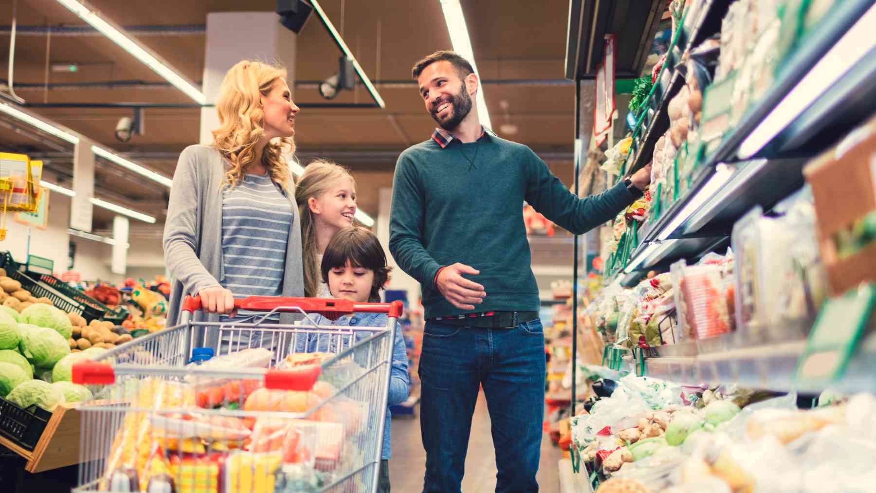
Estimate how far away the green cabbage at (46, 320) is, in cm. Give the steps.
Endpoints: (20, 312), (72, 331)
Actual size ≈ 30.2 cm
Size in the image = √((72 − 20)² + (331 − 312)²) = 55 px
Focal length ≈ 760 px
Depth = focal length × actual size / size in the image = 760 × 30.2 / 55 = 417.3 cm
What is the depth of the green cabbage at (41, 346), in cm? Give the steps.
Endpoints: (20, 346), (70, 346)
Actual size ≈ 25.4 cm
Size in the image = 70 − 20 = 50 px
Depth = focal length × actual size / size in the image = 760 × 25.4 / 50 = 386.1 cm
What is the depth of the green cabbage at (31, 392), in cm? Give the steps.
Endpoints: (8, 394), (64, 399)
Actual size ≈ 24.6 cm
Size in the image = √((64 − 8)² + (399 − 394)²) = 56 px
Depth = focal length × actual size / size in the image = 760 × 24.6 / 56 = 333.9 cm
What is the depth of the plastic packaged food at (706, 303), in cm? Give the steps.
Endpoints: (714, 254), (714, 336)
Actual size ≈ 15.6 cm
Size in the image = 336 − 254 = 82 px
Depth = focal length × actual size / size in the image = 760 × 15.6 / 82 = 144.6 cm
